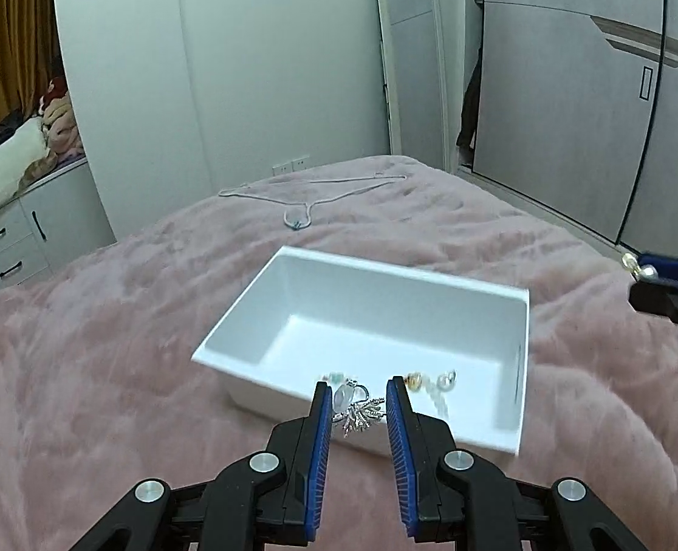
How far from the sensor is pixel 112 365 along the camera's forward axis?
1.352 ft

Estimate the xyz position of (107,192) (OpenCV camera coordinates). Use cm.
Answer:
(-74.4, -27.5, 101.1)

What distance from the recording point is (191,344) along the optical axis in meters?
0.444

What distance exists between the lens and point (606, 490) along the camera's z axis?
24.3 cm

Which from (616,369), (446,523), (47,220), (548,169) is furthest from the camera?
(548,169)

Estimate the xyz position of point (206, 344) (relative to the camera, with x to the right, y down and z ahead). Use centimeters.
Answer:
(-12.5, 6.3, 33.2)

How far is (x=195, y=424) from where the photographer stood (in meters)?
0.355

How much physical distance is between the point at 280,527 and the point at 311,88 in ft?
4.824

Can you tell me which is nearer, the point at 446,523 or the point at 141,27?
the point at 446,523

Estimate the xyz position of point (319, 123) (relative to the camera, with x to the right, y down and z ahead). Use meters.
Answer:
(-0.082, -0.614, 1.411)

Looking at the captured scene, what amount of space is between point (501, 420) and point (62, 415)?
0.498 meters

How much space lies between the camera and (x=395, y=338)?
1.443 ft

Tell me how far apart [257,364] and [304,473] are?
1.195 ft

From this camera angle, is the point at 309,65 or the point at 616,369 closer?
the point at 616,369

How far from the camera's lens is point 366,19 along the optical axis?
4.169 ft

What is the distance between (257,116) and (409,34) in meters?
0.803

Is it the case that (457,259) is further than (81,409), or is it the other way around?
(457,259)

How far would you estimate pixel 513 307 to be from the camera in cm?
35.0

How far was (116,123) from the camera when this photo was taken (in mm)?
928

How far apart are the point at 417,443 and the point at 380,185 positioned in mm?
691

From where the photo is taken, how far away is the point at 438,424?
0.093 meters

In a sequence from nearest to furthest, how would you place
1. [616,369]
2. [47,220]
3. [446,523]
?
[446,523] < [616,369] < [47,220]

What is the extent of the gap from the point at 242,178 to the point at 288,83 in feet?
1.315
